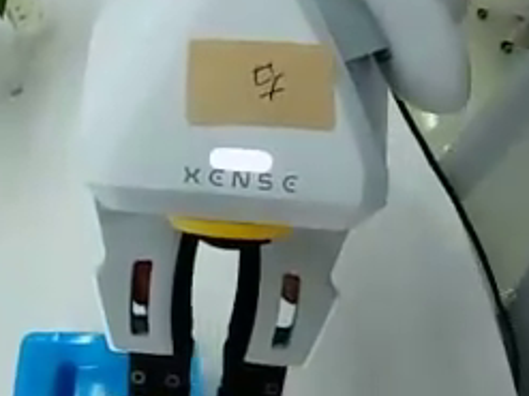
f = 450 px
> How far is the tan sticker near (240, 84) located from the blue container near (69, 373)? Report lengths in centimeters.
30.5
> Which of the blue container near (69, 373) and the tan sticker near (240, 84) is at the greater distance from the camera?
blue container
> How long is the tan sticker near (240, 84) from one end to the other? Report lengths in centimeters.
2.4
